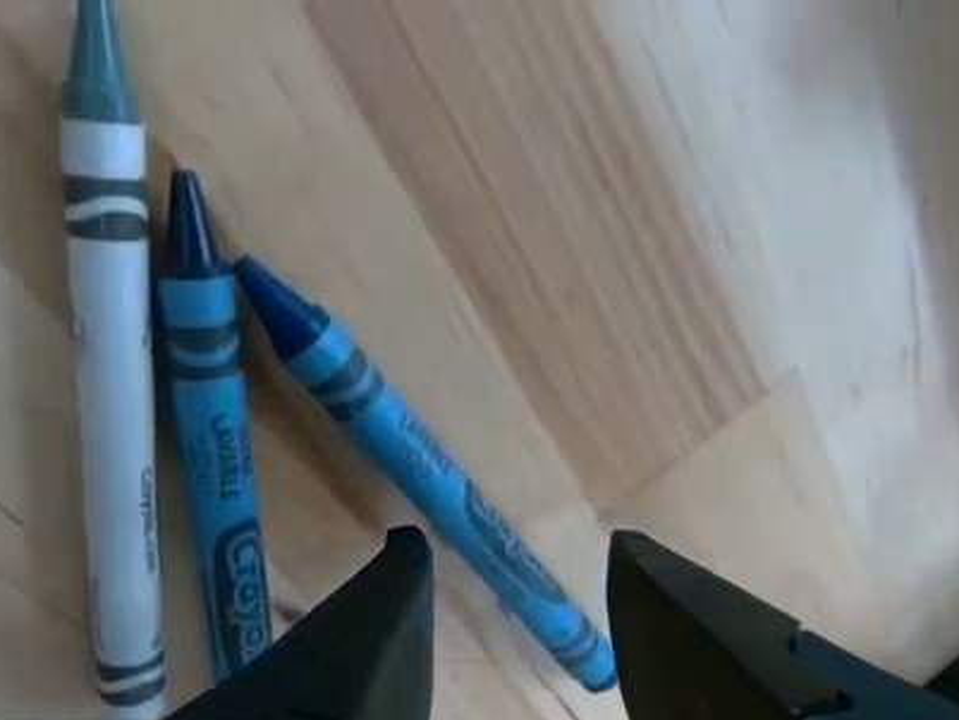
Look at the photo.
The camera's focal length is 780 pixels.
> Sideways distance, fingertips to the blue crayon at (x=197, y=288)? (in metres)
left: 0.041 meters
